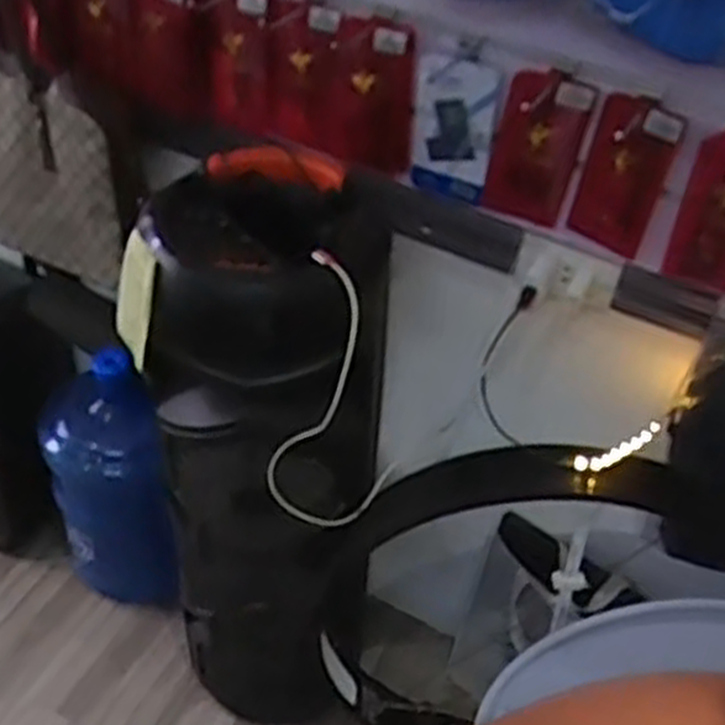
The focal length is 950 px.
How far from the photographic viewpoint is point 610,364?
111.5 cm

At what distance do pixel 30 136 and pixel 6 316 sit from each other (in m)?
0.37

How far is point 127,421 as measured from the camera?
4.431ft

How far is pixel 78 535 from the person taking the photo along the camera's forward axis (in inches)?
58.85

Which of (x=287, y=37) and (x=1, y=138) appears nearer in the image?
(x=287, y=37)

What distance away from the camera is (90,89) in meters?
1.05

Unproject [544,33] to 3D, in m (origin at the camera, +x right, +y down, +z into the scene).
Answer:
(0.158, -0.284, 0.836)

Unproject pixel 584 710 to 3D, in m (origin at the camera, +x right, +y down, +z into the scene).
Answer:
(0.084, 0.131, 0.350)

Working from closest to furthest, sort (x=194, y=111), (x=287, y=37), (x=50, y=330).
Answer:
1. (x=287, y=37)
2. (x=194, y=111)
3. (x=50, y=330)

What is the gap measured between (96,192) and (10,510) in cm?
64.8

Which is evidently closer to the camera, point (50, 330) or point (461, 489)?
point (461, 489)

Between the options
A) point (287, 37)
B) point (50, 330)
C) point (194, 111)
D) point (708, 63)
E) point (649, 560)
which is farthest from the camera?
point (50, 330)

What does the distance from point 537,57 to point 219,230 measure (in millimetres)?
345

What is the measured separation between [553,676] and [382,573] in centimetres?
44.8

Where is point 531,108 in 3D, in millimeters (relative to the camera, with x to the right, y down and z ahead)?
(153, -229, 867)

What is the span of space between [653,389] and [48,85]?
0.76 metres

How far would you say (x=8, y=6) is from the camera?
1.02 metres

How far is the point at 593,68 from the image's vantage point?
85.0 cm

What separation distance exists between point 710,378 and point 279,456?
458 mm

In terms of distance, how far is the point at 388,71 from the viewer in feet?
3.05

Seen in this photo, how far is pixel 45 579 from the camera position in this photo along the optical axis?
1.61 m

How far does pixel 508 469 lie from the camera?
1038 millimetres

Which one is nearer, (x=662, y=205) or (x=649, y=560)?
(x=662, y=205)
